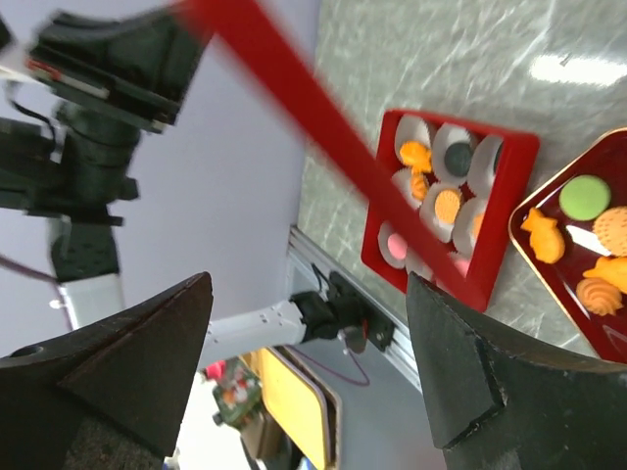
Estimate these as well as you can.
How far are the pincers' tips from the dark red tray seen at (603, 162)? Around 14.8 in to the dark red tray seen at (603, 162).
